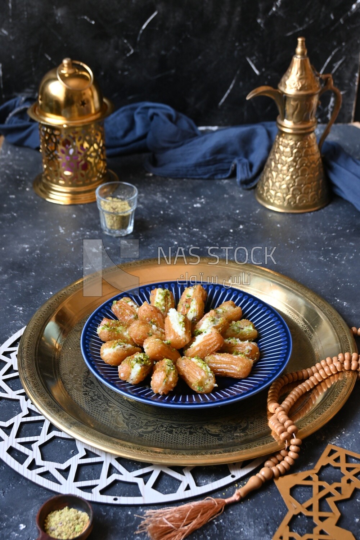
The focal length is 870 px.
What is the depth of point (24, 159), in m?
1.507
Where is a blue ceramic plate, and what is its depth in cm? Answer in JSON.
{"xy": [184, 395], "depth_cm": 98.3}
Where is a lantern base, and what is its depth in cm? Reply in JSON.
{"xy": [70, 192], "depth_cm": 138.0}
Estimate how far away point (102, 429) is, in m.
0.955
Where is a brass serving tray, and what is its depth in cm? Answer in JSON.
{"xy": [166, 426], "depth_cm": 96.5}
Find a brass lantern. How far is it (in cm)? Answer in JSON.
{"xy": [71, 135], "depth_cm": 133.1}
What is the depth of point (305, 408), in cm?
98.2
